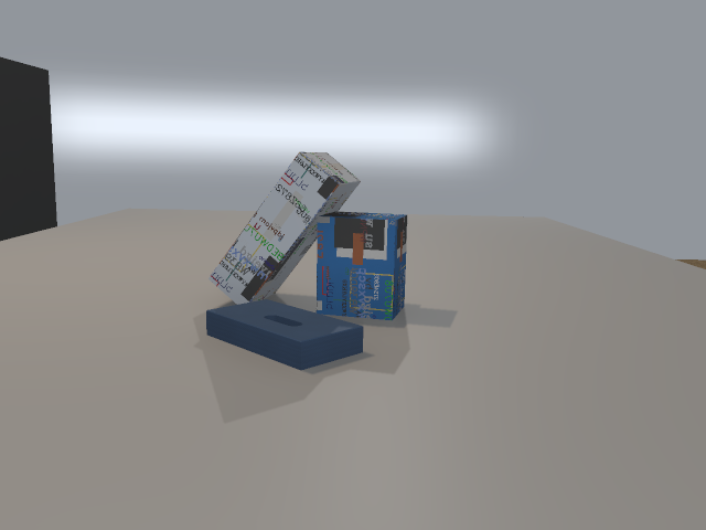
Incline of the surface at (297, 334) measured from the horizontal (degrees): 2
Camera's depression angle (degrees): 10
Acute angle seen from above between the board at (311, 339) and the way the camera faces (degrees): 46
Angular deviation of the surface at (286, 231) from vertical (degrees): 0
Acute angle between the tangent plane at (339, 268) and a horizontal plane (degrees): 90
